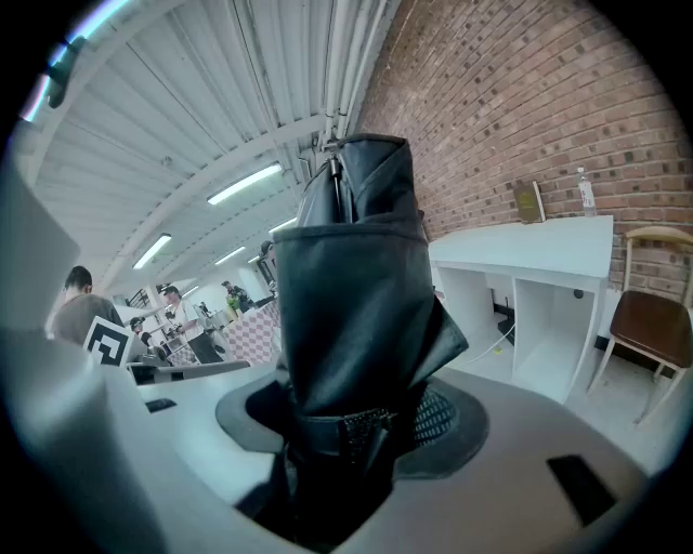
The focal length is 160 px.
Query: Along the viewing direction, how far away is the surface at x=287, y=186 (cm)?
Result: I'd estimate 358.0 centimeters.
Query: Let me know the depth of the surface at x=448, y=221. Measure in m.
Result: Its depth is about 1.365 meters.
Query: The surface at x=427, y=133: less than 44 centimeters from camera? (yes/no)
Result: No.
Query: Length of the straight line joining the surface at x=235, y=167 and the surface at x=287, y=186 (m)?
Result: Roughly 1.652 meters in a straight line.
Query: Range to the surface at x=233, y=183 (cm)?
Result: About 190.6 centimeters from the camera.
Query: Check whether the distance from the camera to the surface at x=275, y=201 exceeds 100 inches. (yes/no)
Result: Yes.
